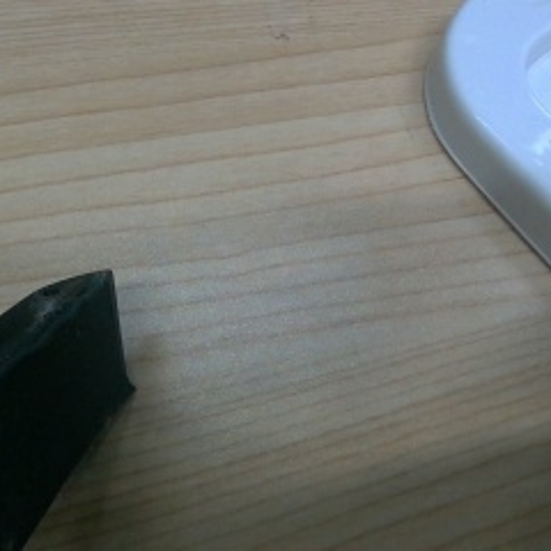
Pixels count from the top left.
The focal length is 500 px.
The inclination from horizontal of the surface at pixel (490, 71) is 2°.
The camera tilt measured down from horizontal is 65°.
